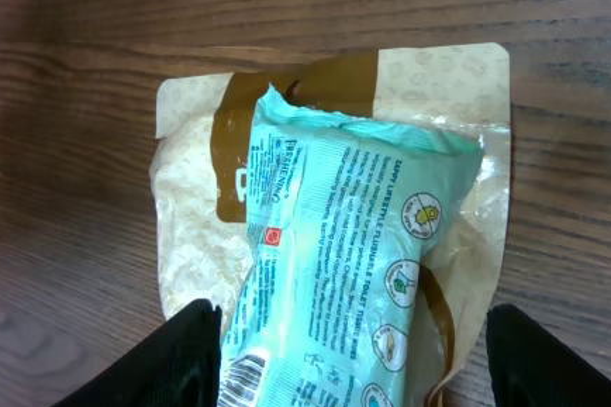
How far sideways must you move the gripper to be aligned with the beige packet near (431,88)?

right 2.2cm

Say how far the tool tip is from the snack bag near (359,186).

about 4.2cm

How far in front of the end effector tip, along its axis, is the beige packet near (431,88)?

about 7.8cm

